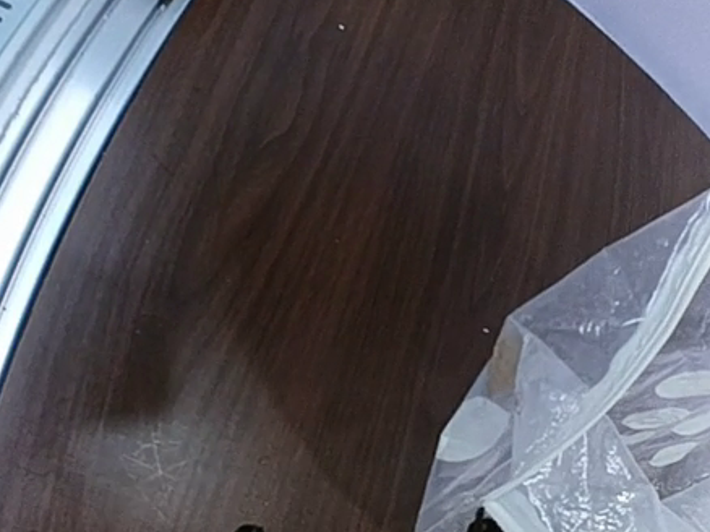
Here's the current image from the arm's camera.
Q1. Pick the farther one: point column 367, row 463 or point column 192, row 477.
A) point column 192, row 477
B) point column 367, row 463
A1. B

Q2. Does point column 12, row 519 fall at a range of less than 10 cm from the camera?
A) No
B) Yes
A2. A

Q3. Can you estimate how far point column 367, row 463 is from point column 211, row 193?
A) 39.4 cm
B) 19.6 cm
A3. B

Q4. Which is farther away in this picture, point column 485, row 94 or point column 211, row 193?
A) point column 211, row 193
B) point column 485, row 94
A4. B

Q5. What's the length of the vector from point column 192, row 477 to point column 12, row 519?
A) 11.1 cm
B) 18.7 cm
A5. A

Q6. Distance from point column 485, row 94 to point column 122, row 86?
A) 45.0 cm
B) 28.1 cm
C) 115.5 cm
D) 72.1 cm
A6. B

Q7. Would point column 521, row 119 be more than 90 cm from the camera in this shot?
A) Yes
B) No
A7. B

Q8. Estimate depth: point column 122, row 86.
A) 30.3 cm
B) 57.5 cm
A8. A

